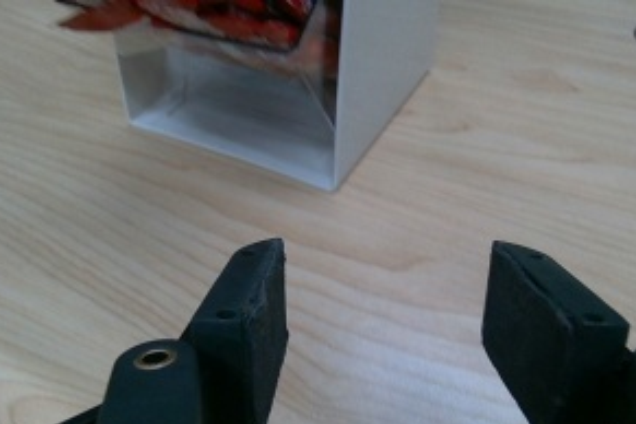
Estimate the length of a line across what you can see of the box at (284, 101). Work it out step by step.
True span ≈ 16.5 cm
Opposite edges: (132, 120), (414, 85)
Span in pixels = sqrt((414 - 132)^2 + (120 - 85)^2) = 284 px
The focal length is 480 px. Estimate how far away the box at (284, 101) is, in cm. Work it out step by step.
Depth = focal length * true span / span in pixels = 480 * 16.5 / 284 = 27.9 cm
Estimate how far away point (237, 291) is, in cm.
8.2
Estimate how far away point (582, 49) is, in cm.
30.6
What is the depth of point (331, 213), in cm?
22.4
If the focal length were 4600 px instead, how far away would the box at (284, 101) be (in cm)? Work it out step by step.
Depth = focal length * true span / span in pixels = 4600 * 16.5 / 284 = 267.3 cm
